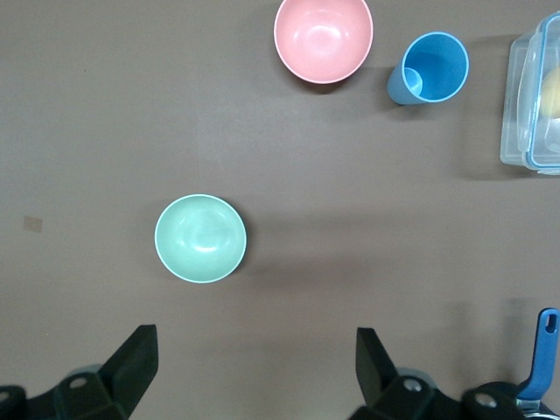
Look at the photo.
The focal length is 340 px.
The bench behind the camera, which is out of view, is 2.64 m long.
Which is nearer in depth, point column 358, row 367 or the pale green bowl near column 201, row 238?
point column 358, row 367
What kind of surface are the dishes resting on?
They are on a plain, smooth greyish-brown surface.
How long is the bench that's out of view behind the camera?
The bench is 2.64 m long.
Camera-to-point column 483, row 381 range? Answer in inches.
23.1 inches
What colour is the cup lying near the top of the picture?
Blue
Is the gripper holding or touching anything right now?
No, the black gripper fingers look open, with nothing between them.
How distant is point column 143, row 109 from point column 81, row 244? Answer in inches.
9.6 inches
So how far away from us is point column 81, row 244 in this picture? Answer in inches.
21.9 inches
